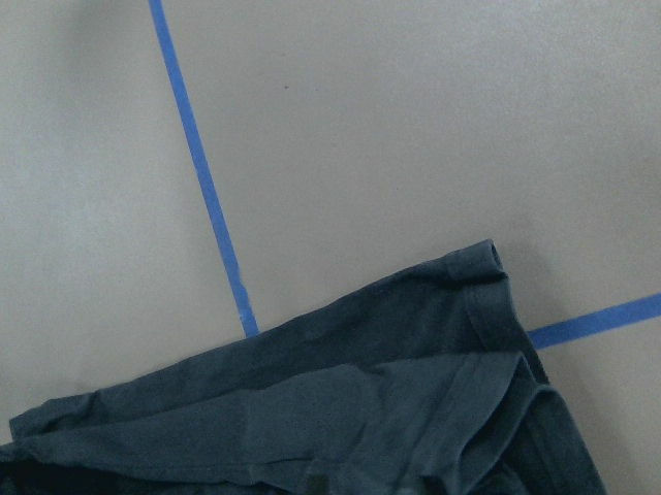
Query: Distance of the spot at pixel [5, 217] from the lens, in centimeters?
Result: Maybe 37.8 cm.
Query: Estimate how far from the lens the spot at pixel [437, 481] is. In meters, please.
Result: 0.211 m from the camera.
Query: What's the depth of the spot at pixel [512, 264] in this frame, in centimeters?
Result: Around 24.2 cm.
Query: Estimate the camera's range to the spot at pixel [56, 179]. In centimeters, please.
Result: That's 36.1 cm.
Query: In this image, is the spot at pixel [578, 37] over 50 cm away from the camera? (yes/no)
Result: no
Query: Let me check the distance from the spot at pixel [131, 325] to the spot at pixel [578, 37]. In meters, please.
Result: Best guess: 0.317 m.
